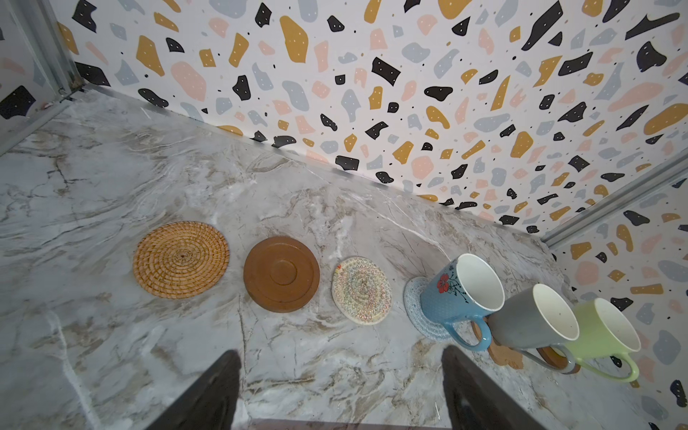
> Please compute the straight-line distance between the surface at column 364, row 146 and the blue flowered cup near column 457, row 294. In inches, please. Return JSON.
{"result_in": 13.6}
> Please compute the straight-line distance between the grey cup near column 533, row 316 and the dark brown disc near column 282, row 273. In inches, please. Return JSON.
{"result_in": 15.1}
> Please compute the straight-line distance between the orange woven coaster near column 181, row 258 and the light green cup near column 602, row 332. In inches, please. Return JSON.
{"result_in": 25.8}
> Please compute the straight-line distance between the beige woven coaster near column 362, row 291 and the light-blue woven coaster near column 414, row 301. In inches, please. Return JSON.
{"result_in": 3.9}
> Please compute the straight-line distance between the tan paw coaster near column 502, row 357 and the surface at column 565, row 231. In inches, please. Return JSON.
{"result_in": 20.0}
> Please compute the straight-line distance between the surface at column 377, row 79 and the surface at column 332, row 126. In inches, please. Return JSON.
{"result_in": 4.8}
